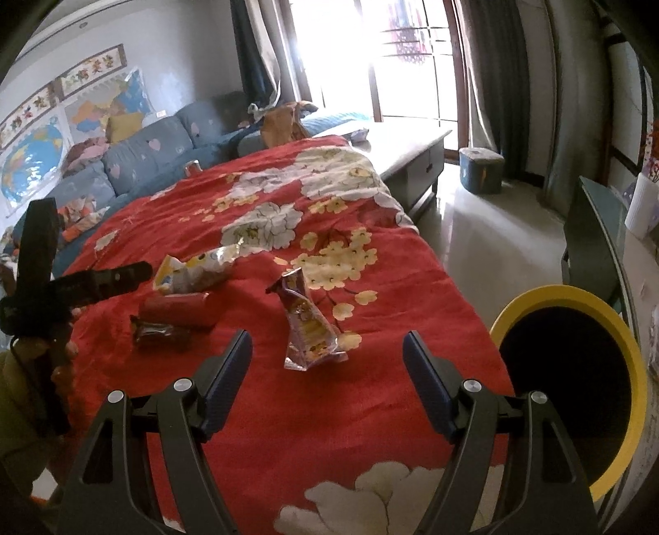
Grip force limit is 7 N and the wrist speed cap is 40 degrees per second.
Depth of the small blue lidded bin at pixel (481, 170) from the viewer? (Unit: inches)
Answer: About 49.0 inches
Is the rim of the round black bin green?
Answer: No, it's yellow.
Tell me the distance from the viewpoint to the red flowered bedspread at pixel (173, 231). (Unit: inches)
Answer: About 13.8 inches
What is the distance between the red flowered bedspread at pixel (173, 231) and the blue-grey sofa at pixel (136, 161), measured point to point? (Unit: inches)
Answer: About 90.4 inches
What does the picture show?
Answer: Gripper jaws face several snack wrappers on a red flowered cloth, in a living room with a sofa, wall maps and bright glass doors.
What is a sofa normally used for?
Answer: It is used for sitting or lounging on.
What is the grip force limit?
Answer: 7 N
